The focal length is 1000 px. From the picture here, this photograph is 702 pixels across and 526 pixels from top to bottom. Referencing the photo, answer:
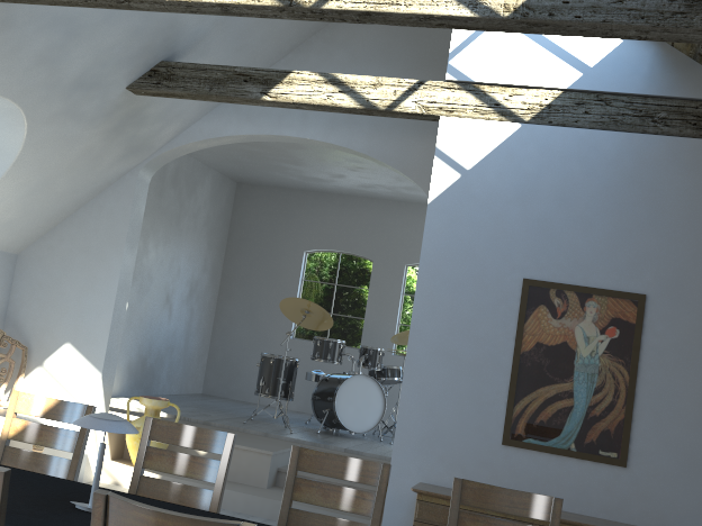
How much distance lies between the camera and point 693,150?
6308mm

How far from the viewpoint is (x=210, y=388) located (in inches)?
534

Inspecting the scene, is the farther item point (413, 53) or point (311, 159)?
point (311, 159)

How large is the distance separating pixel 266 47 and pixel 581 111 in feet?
8.98

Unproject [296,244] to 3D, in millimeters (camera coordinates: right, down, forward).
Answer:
(-742, -254, 13524)

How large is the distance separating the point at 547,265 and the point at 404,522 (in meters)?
1.85

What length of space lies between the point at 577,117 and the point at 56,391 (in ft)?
16.0

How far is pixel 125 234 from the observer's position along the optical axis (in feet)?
27.8

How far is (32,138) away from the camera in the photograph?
23.2 feet

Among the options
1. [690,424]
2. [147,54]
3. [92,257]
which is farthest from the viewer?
[92,257]

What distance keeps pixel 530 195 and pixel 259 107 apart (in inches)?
110

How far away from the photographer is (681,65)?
251 inches

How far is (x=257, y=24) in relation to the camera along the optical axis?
7556 mm

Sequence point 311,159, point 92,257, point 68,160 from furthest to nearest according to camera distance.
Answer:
point 311,159
point 92,257
point 68,160

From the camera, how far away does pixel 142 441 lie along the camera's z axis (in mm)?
4775

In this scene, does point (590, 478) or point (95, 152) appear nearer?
point (590, 478)

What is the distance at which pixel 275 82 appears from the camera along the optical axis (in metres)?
6.98

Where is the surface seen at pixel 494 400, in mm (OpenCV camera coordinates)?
(893, 860, 6401)

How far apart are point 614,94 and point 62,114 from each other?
150 inches

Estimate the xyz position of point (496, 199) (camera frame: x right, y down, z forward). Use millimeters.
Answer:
(939, -415, 6537)

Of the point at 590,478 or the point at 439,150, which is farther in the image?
the point at 439,150

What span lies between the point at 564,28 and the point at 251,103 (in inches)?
119

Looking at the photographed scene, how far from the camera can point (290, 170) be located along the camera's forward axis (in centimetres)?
1204
